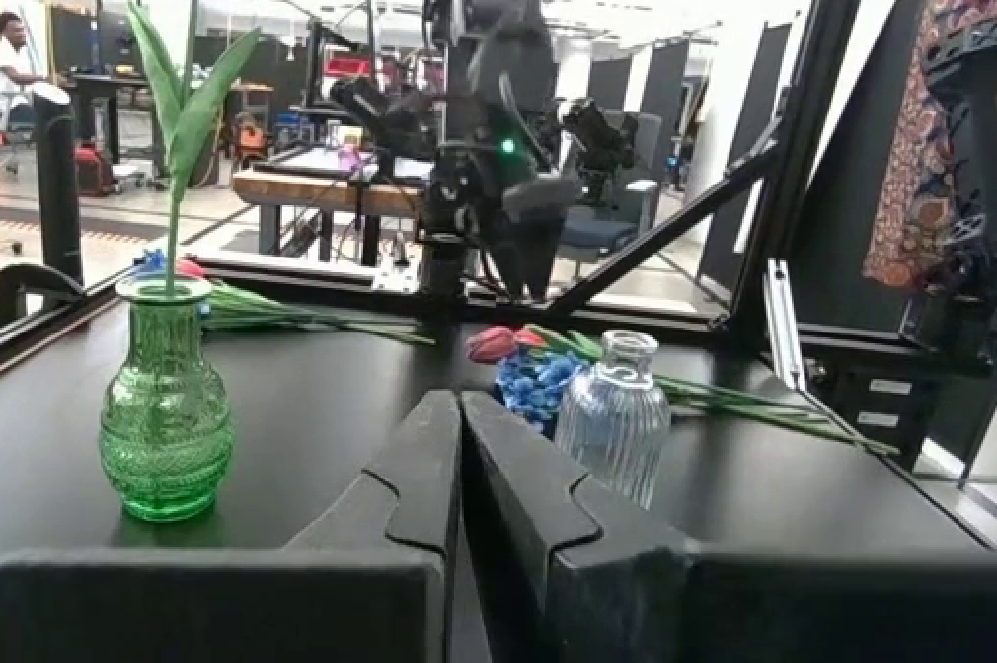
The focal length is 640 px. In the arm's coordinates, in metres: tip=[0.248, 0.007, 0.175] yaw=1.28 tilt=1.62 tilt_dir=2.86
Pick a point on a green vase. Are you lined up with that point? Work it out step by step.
Green vase: pixel (166, 439)
Spot straight below the gripper: below the image
Error right in the image ≈ -0.130 m
Error up in the image ≈ 0.211 m
Image right, in the arm's axes = (cos(yaw), sin(yaw)) = (cos(1.28), sin(1.28)) = (0.287, 0.958)
Image up, in the arm's axes = (-sin(yaw), cos(yaw)) = (-0.958, 0.287)
Move = error right · image right + error up · image up = -0.130 · (0.287, 0.958) + 0.211 · (-0.958, 0.287) = (-0.239, -0.064) m
New position = tip + move = (0.248, 0.007) + (-0.239, -0.064) = (0.009, -0.057) m
Distance to move = √((-0.239)² + (-0.064)²) = 0.247 m
Lined up (within 0.02 m)? 0.247 ≥ 0.02, so no
